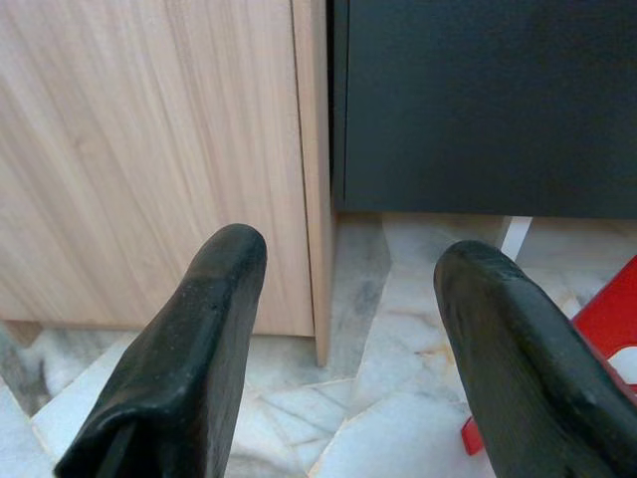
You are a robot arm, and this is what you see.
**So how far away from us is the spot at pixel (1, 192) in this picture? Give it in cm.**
50.4 cm

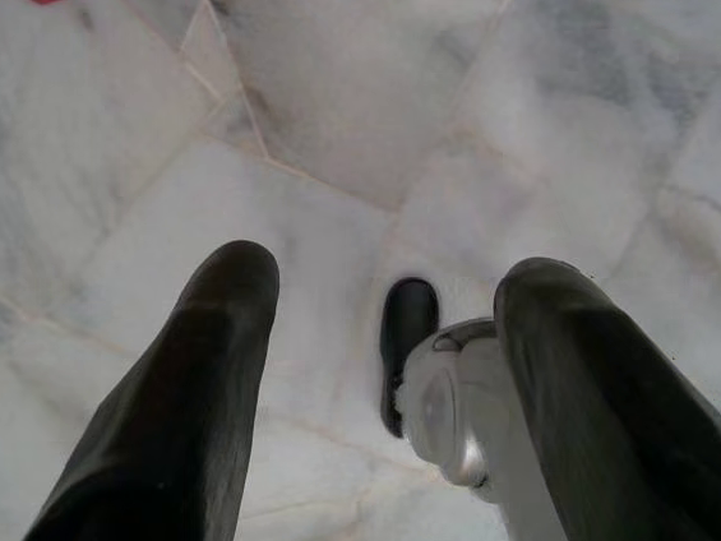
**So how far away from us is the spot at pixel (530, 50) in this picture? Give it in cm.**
62.6 cm

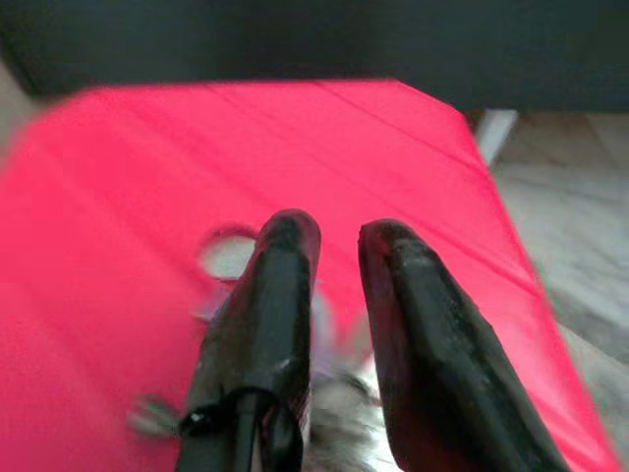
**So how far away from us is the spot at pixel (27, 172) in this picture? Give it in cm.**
21.2 cm

